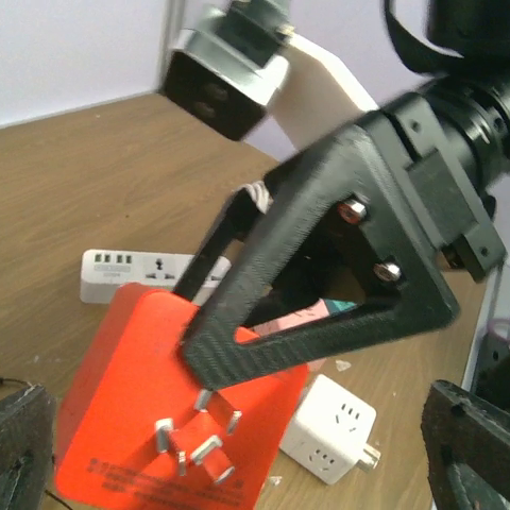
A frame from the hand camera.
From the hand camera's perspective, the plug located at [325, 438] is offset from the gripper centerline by one hundred eighty-nine millimetres down.
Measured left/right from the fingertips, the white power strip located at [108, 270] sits one hundred twenty-six millimetres left.
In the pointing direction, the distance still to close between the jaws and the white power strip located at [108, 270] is three hundred four millimetres.
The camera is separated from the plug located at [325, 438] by three hundred nineteen millimetres.
